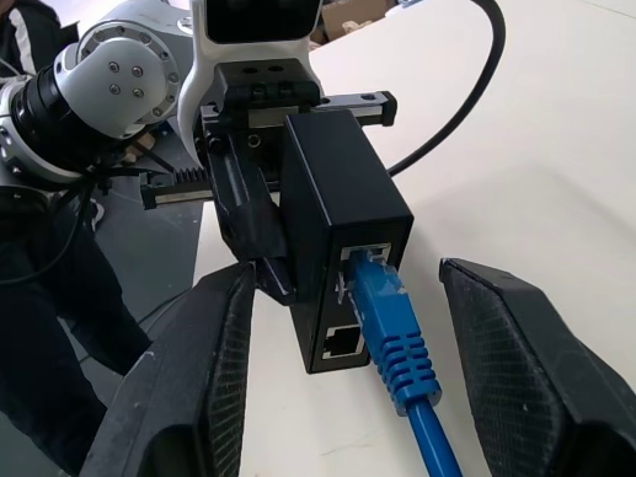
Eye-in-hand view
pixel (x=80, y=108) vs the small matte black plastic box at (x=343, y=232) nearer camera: the small matte black plastic box at (x=343, y=232)
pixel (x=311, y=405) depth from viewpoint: 226mm
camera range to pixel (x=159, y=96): 248mm
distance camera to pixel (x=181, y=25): 238mm
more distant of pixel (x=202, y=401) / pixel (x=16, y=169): pixel (x=16, y=169)
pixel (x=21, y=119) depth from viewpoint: 254mm
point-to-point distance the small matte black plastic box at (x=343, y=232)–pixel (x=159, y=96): 181mm
